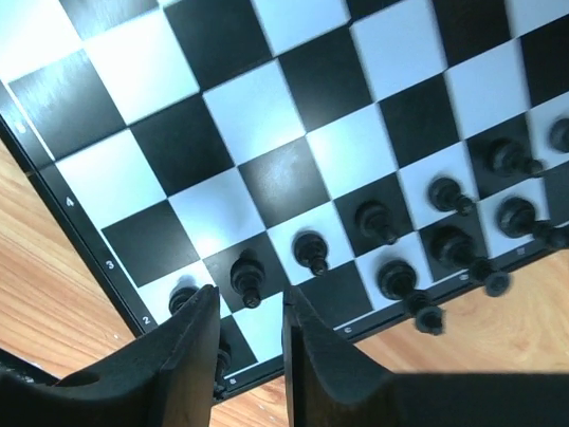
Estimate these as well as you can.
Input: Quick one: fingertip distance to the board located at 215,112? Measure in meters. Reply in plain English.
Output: The board located at 215,112 is located 0.076 meters from the end effector's fingertips.
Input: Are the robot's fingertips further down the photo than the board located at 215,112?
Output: Yes.
